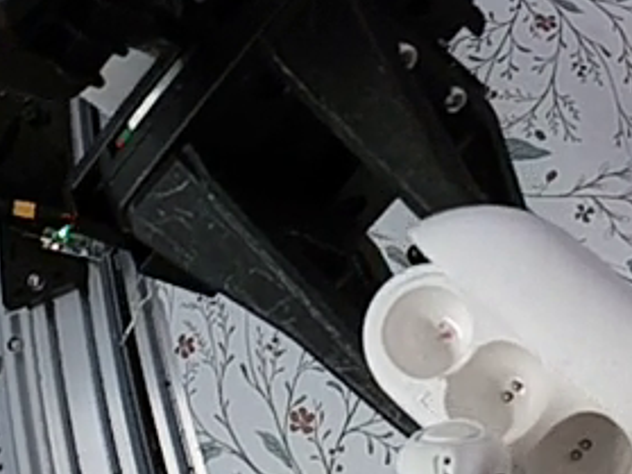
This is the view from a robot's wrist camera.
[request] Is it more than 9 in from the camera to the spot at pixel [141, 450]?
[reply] Yes
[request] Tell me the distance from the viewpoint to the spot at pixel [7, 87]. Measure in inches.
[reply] It's 4.8 in away.
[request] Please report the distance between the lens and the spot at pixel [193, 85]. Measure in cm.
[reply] It's about 15.7 cm away.
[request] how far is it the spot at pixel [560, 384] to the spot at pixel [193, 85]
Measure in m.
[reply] Straight line: 0.094 m.
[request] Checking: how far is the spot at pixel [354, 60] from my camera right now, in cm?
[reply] About 13.9 cm.
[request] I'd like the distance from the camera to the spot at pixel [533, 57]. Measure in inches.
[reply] Approximately 19.7 in.
